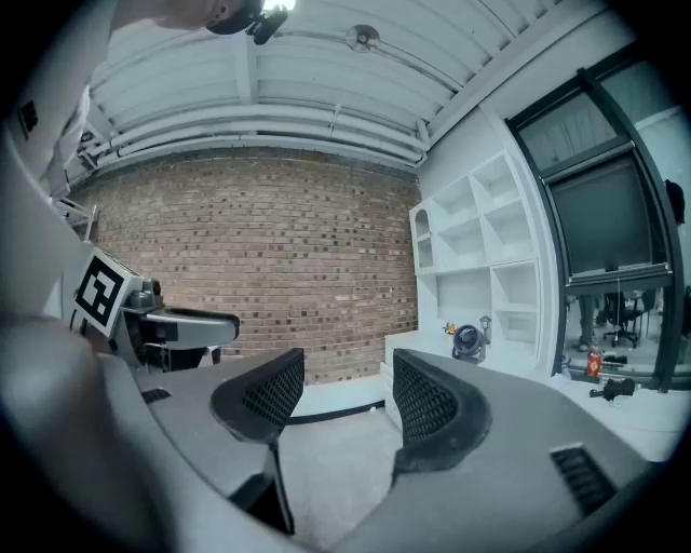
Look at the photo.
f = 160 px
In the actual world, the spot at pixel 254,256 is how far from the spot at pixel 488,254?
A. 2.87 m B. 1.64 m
B
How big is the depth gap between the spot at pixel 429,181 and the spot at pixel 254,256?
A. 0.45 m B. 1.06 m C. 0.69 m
A
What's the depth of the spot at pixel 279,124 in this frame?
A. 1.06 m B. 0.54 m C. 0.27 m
A
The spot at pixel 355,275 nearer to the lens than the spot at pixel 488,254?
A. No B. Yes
A
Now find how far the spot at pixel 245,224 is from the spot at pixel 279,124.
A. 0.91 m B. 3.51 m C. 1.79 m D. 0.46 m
A
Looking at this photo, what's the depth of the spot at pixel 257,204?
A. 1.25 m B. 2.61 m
A
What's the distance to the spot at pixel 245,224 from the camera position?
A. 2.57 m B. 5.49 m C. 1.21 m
C
